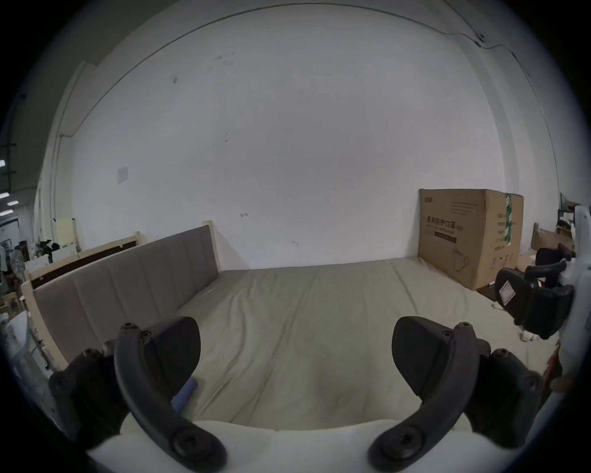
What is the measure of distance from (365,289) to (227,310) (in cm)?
64.9

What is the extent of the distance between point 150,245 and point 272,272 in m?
0.740

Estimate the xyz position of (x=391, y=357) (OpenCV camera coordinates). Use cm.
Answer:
(27.4, 34.5, 37.3)

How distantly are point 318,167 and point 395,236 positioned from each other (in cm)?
71.2

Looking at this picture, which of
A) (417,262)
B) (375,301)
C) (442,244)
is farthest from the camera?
(417,262)

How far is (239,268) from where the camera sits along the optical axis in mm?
1233

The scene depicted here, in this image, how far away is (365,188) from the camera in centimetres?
105.2

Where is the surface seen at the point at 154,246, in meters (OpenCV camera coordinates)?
(-0.626, 0.041, 0.613)

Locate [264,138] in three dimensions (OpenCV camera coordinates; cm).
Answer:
(-20.4, -65.0, 102.7)

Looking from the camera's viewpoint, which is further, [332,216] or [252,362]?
[332,216]

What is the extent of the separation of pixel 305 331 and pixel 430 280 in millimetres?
713

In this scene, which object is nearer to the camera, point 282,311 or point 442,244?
point 282,311

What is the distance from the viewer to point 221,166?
42.75 inches

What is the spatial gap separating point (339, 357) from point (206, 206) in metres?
1.211

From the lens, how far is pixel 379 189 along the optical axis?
3.426ft

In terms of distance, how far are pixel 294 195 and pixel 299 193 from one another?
33mm

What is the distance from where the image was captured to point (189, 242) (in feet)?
2.868

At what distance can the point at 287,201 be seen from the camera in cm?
110.9

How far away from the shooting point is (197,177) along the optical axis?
111.2 centimetres

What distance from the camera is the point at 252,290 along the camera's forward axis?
0.881 m

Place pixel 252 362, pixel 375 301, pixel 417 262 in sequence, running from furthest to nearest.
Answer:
pixel 417 262
pixel 375 301
pixel 252 362

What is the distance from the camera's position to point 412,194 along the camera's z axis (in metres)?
1.028

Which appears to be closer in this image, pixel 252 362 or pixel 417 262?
pixel 252 362
